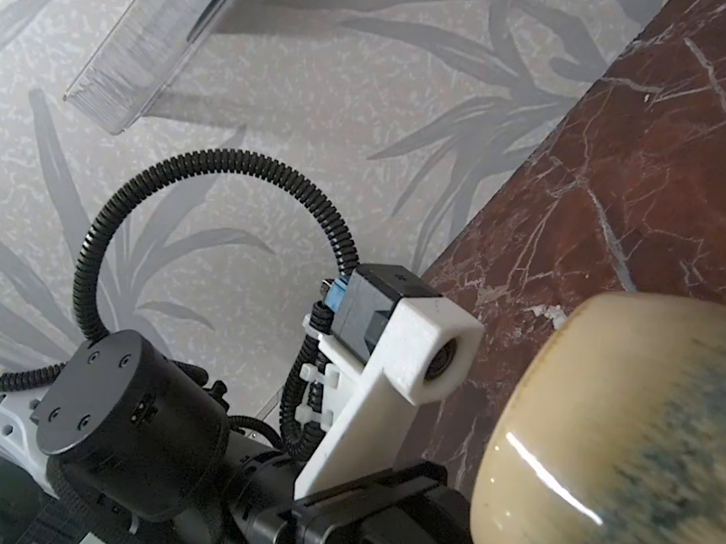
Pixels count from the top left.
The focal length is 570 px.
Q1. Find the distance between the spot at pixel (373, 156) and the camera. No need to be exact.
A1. 677 millimeters

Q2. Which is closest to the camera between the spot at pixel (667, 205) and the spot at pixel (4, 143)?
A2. the spot at pixel (667, 205)

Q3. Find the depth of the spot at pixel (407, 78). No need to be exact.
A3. 651 millimeters

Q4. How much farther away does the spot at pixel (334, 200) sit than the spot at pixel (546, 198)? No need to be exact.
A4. 159 millimeters

